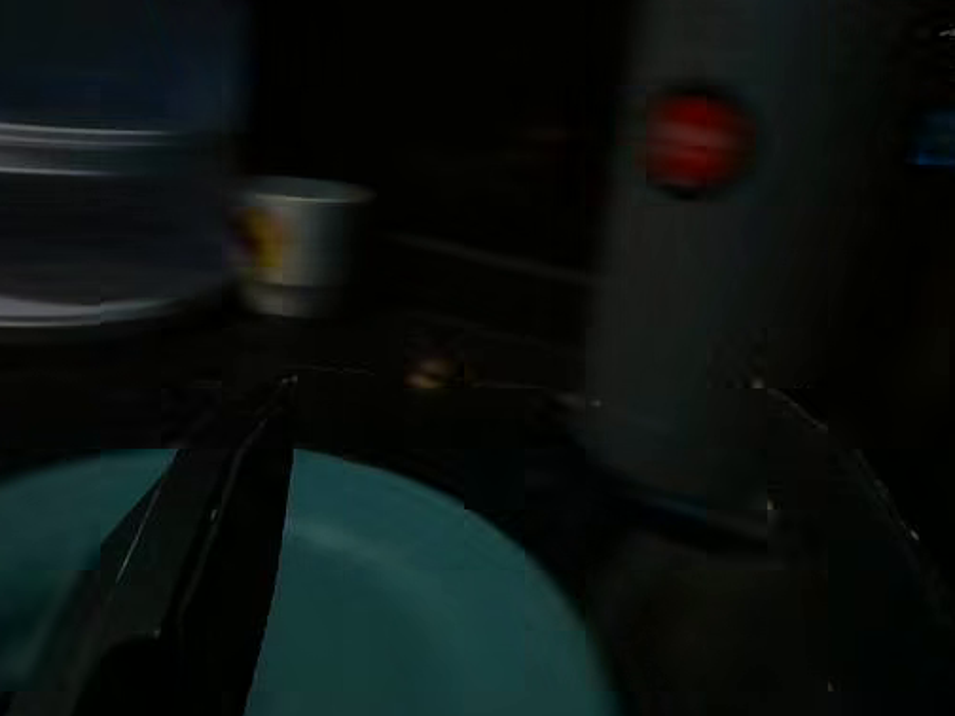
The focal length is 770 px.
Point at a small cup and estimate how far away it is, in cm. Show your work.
Location: (298, 222)
Endpoints: (240, 241), (355, 253)
Size in pixels = sqrt((355 - 240)**2 + (253 - 241)**2) = 116 px
True size ~ 7.1 cm
Distance = focal length * true size / size in pixels = 770 * 7.1 / 116 = 47.1 cm
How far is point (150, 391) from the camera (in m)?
0.37
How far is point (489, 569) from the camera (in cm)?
24.5
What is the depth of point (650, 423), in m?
0.33
